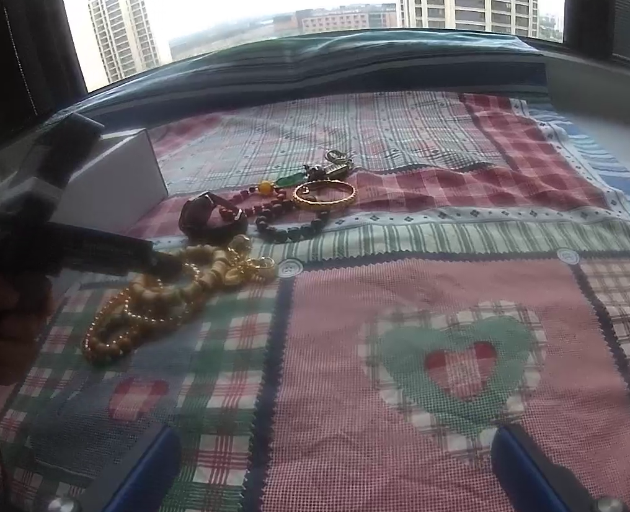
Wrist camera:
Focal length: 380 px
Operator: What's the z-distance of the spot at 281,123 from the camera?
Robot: 63.5 cm
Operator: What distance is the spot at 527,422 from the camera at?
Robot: 17.6 cm
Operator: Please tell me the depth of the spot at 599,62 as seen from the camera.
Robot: 61.8 cm
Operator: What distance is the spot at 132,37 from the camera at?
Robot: 79.9 cm
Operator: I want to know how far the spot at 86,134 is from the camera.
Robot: 21.4 cm
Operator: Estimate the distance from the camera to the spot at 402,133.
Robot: 53.8 cm
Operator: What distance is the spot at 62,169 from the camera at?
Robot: 20.0 cm
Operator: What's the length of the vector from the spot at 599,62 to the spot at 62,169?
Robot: 99.7 cm
